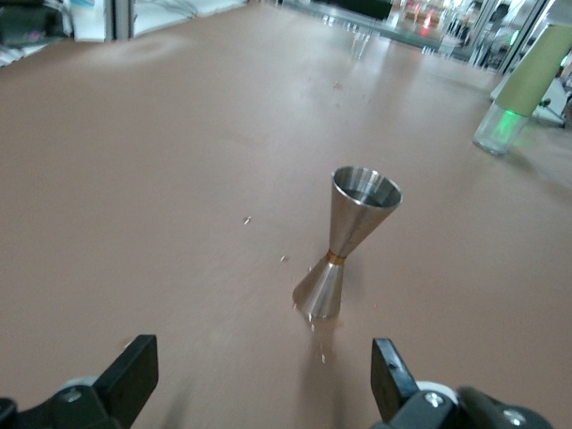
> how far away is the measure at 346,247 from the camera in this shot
I'd estimate 27 centimetres.
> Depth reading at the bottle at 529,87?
66 centimetres.
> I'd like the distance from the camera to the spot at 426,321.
Depth: 32 centimetres.
